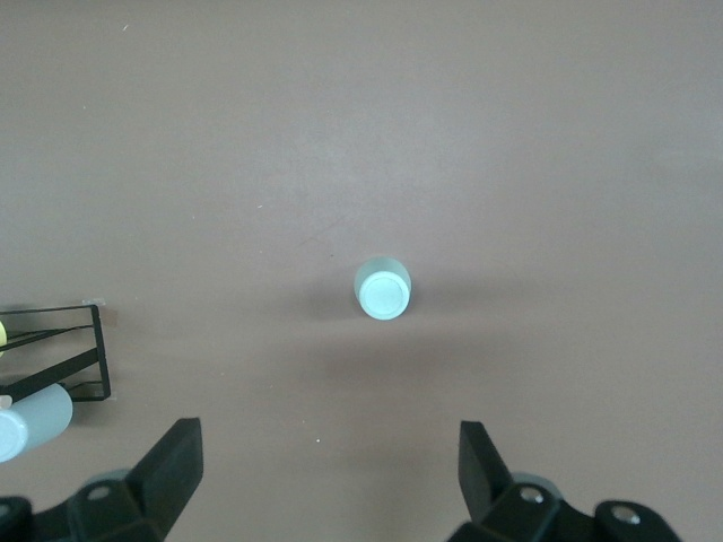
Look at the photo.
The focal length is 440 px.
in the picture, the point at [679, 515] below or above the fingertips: Below.
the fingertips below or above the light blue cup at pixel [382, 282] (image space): Below.
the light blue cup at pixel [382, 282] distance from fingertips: 33 cm.
